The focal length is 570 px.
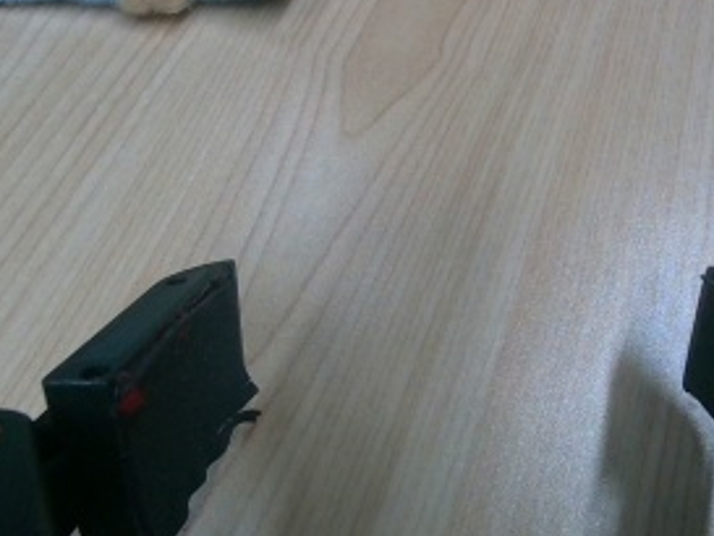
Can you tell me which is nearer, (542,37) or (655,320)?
(655,320)

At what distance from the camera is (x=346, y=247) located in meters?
0.12

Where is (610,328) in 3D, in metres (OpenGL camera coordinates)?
(0.050, -0.012, -0.107)

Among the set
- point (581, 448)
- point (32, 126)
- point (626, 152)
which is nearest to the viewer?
point (581, 448)

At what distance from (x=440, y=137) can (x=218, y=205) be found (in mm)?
53

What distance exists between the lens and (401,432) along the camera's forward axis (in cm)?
10.3

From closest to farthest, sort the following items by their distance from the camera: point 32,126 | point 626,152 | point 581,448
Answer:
point 581,448
point 626,152
point 32,126

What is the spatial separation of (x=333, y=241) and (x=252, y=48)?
0.208 feet

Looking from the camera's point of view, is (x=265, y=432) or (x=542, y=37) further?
(x=542, y=37)

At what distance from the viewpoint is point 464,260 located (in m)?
0.12

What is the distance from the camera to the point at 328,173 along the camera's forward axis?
131 millimetres

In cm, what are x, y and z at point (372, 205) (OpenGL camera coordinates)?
(0.4, 1.4, -12.6)

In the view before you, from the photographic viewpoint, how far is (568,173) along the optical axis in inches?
4.88

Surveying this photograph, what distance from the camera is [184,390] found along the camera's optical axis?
0.08 metres

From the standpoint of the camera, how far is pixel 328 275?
11.9 cm

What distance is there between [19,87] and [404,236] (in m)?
0.11

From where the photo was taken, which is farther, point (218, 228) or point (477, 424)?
point (218, 228)

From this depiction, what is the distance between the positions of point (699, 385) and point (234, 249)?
9.4 centimetres

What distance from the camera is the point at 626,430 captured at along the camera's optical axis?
0.322ft

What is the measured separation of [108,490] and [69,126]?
107 millimetres

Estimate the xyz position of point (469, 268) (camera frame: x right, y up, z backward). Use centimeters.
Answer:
(2.3, 0.0, -11.6)

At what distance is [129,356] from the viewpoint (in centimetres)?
6.9

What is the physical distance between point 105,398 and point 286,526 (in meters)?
0.05
